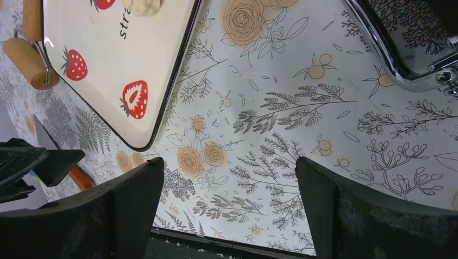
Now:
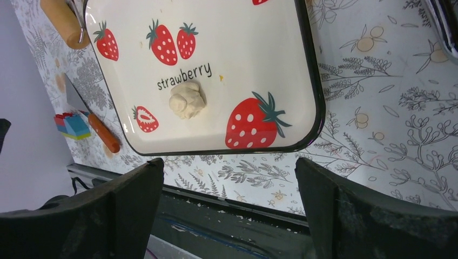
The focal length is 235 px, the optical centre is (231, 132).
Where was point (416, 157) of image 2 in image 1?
[383, 182]
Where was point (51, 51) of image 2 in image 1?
[19, 93]
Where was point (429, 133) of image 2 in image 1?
[391, 156]
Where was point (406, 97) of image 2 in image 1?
[364, 122]
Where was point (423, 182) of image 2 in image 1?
hidden
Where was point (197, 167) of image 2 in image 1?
[172, 204]
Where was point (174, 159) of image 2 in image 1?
hidden
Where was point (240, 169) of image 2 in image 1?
[214, 204]
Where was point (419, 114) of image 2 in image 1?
[379, 138]
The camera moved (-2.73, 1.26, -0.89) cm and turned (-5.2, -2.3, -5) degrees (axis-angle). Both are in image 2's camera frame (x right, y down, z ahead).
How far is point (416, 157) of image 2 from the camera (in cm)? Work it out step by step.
In image 1: (383, 182)
Lens distortion: small
With the camera's turn undone = (383, 182) rotated by (5.2, 2.3, 5) degrees = (390, 175)
Parallax in x = 390 - 416 = -26 px
Pixels from centre = 390 - 231 = 159 px
Depth = (focal length * move right - pixels from centre * move ahead) / parallax = (235 * (-2.73) - 159 * (-0.89)) / (-26) = (-641.55 - (-141.51)) / (-26) = -500.04 / (-26) = 19.2 cm
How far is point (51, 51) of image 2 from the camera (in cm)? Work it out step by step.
In image 1: (19, 93)
Lens distortion: small
With the camera's turn undone = (19, 93) rotated by (5.2, 2.3, 5) degrees = (36, 55)
Parallax in x = 36 - 51 = -15 px
Pixels from centre = 36 - 231 = -195 px
Depth = (focal length * move right - pixels from centre * move ahead) / parallax = (235 * (-2.73) - (-195) * (-0.89)) / (-15) = (-641.55 - 173.55) / (-15) = -815.1 / (-15) = 54.3 cm
